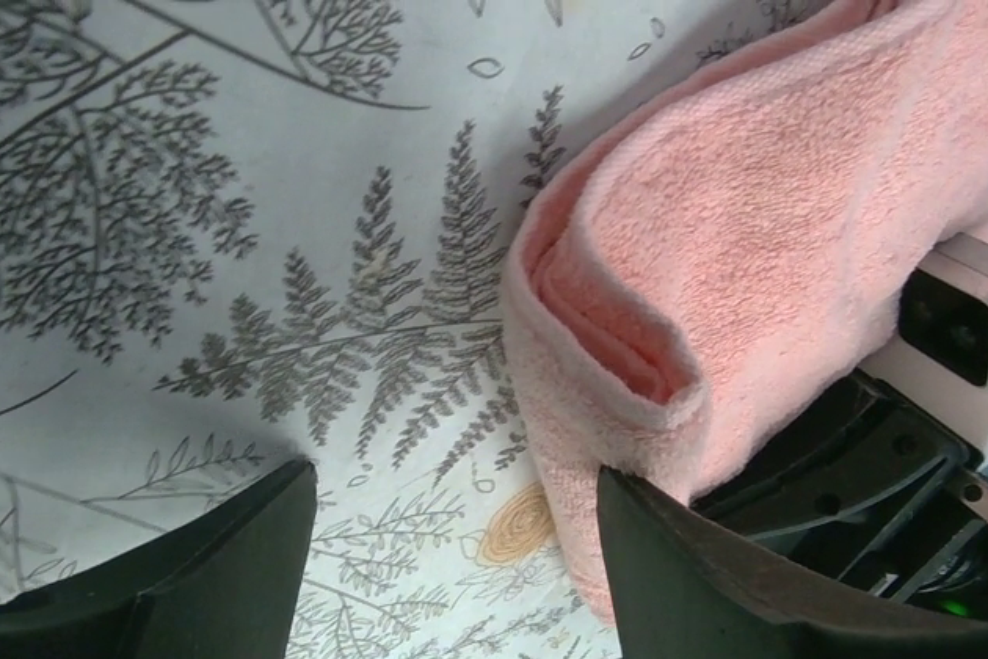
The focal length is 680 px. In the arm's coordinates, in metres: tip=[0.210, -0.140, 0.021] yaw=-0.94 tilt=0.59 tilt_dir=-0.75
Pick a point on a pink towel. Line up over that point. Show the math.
Pink towel: pixel (918, 121)
Spot straight below the gripper: (412, 420)
Gap right in the image ≈ 0.130 m
Gap up in the image ≈ 0.051 m
Image right, in the arm's axes = (cos(yaw), sin(yaw)) = (cos(-0.94), sin(-0.94)) = (0.590, -0.808)
Image up, in the arm's axes = (-sin(yaw), cos(yaw)) = (0.808, 0.590)
Move = gap right × image right + gap up × image up = 0.130 × (0.590, -0.808) + 0.051 × (0.808, 0.590) = (0.118, -0.075) m
Target = tip + move = (0.210, -0.140) + (0.118, -0.075) = (0.328, -0.215) m
Distance to move = √(0.118² + (-0.075)²) = 0.140 m
Lined up to begin with (within 0.02 m)? 0.140 ≥ 0.02, so no
